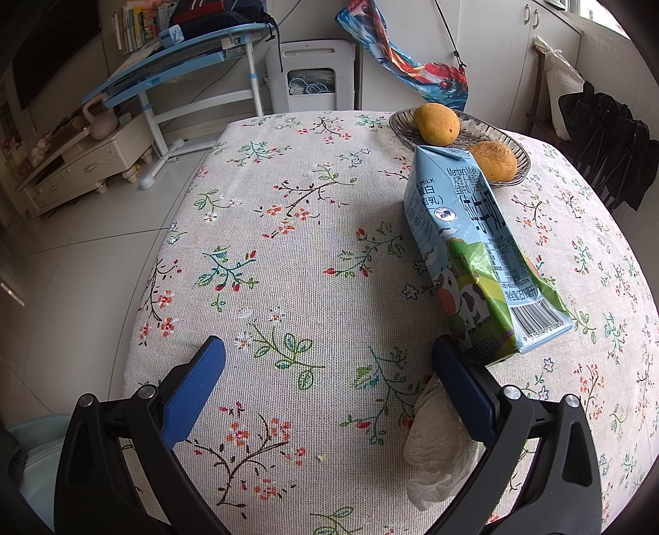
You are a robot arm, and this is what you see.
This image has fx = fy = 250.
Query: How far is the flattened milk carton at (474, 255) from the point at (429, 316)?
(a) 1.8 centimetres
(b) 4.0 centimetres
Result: (b)
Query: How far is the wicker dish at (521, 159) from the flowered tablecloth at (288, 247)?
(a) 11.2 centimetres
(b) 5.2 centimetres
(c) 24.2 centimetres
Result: (c)
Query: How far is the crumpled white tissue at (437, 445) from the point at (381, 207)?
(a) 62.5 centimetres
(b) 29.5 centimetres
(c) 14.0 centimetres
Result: (c)
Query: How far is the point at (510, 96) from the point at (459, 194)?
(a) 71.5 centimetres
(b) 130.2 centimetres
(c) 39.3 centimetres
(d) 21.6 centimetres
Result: (b)
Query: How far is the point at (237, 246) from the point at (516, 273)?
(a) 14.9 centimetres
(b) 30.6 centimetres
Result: (a)
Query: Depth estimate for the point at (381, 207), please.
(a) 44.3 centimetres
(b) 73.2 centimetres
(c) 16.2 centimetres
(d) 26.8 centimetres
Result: (c)
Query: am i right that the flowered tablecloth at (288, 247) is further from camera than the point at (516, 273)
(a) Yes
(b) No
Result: (a)
